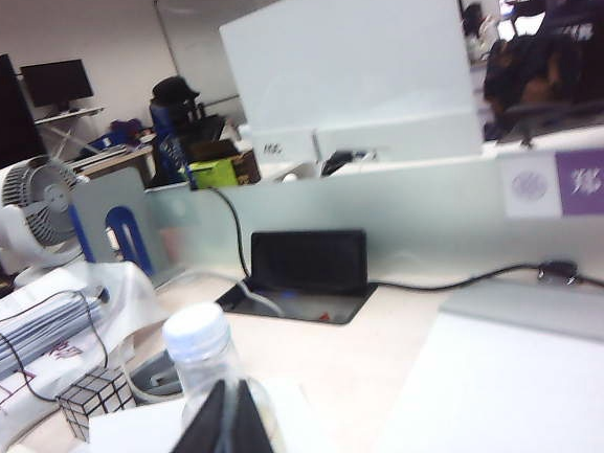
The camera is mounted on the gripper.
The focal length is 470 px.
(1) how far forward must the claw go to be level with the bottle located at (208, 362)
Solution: 13.7 cm
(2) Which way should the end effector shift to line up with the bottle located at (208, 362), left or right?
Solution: left
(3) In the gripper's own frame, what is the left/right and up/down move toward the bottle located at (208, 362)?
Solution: left: 3.5 cm, down: 15.9 cm
